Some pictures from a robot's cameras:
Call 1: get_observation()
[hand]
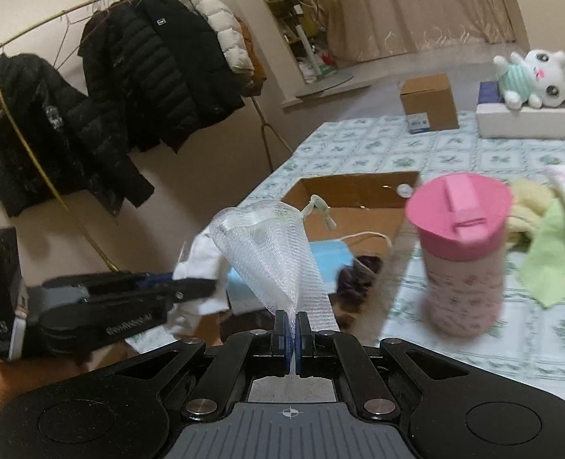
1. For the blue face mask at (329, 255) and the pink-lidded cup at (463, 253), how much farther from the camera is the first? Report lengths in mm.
192mm.
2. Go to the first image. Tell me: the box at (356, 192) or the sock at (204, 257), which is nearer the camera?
The sock.
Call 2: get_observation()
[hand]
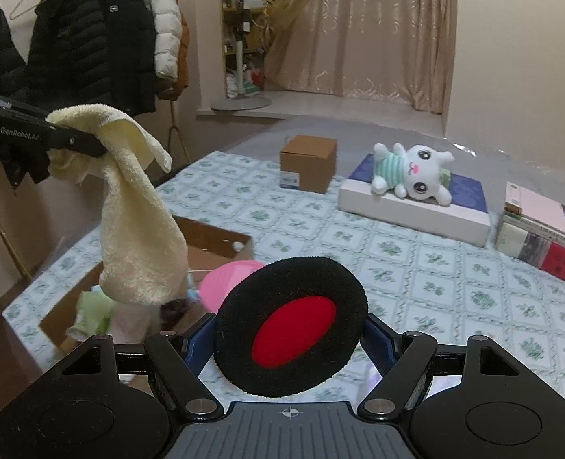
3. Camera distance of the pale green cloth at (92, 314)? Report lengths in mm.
357mm.
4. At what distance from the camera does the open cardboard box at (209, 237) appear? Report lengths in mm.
562mm.
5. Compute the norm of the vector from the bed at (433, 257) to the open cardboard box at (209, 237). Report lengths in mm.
441mm.
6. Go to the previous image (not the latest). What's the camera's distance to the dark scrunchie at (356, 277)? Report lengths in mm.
328mm.
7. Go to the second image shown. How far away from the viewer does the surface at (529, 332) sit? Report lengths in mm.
373mm.
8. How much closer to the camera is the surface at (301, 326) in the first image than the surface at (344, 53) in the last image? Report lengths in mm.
1822mm.
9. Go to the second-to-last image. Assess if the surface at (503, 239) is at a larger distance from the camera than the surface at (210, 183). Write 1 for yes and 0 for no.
0
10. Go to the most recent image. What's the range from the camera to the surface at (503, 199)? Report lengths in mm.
761mm.
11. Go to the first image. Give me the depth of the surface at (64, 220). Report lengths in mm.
1126mm.
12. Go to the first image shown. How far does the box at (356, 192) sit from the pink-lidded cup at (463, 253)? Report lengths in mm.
295mm.
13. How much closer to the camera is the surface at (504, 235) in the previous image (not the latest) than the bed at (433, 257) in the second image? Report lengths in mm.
364mm.
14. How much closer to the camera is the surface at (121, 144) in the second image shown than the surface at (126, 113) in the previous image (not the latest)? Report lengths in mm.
856mm.
